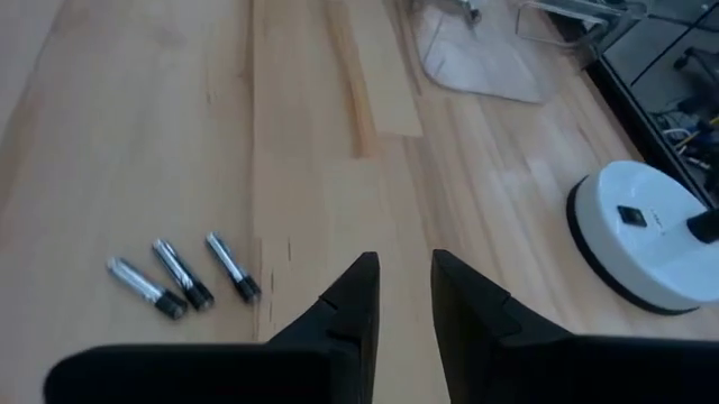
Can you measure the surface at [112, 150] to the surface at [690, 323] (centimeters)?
42.1 centimeters

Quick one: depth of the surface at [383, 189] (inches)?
Its depth is about 10.3 inches.

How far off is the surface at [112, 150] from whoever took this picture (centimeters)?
It's about 22.0 centimeters away.

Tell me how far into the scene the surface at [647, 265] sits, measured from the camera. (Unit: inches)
Roughly 10.0 inches.

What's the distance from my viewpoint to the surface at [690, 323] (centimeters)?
27.3 centimeters or so.

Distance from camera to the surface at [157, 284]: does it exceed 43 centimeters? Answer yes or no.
No

